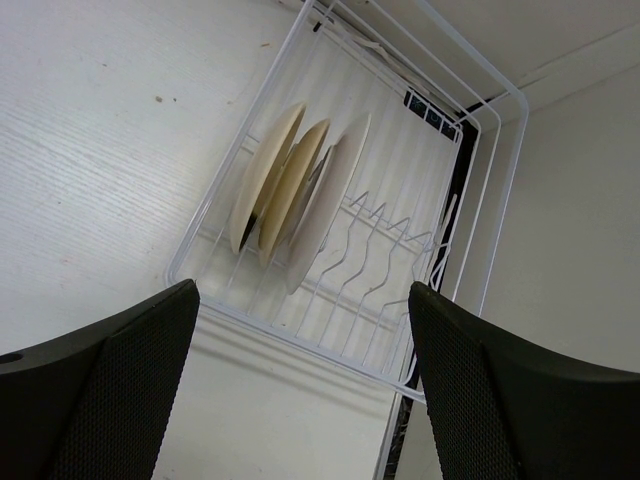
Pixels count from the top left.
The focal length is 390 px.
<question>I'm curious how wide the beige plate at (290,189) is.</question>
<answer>about 2.1 cm</answer>
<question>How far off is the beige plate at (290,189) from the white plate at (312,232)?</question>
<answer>about 3.7 cm</answer>
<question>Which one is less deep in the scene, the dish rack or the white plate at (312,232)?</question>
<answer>the white plate</answer>
